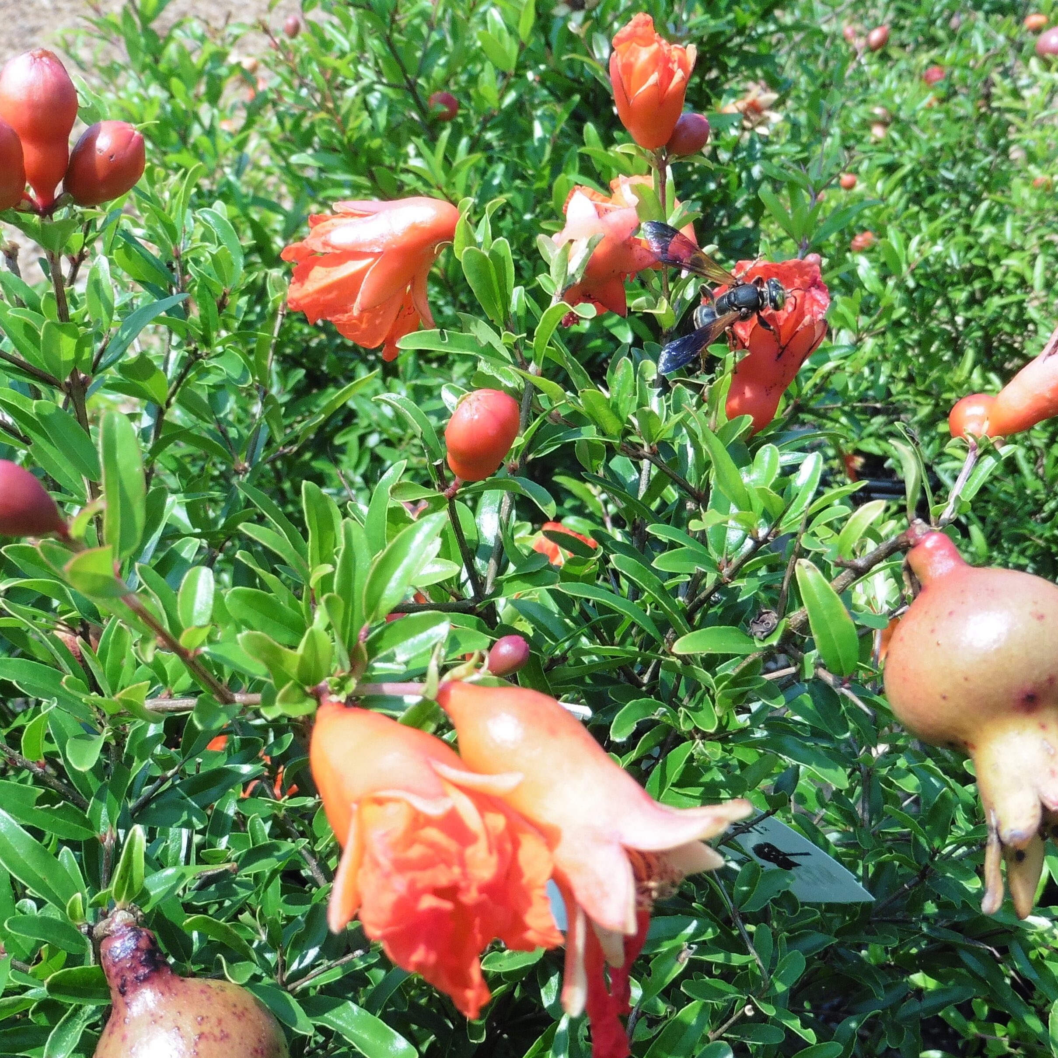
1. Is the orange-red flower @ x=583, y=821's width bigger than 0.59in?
Yep
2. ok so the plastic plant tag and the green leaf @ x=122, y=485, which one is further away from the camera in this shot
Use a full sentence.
Of the pair the plastic plant tag and the green leaf @ x=122, y=485, the one farther out is the plastic plant tag.
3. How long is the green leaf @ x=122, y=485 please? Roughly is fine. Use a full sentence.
The actual length of the green leaf @ x=122, y=485 is close to 1in.
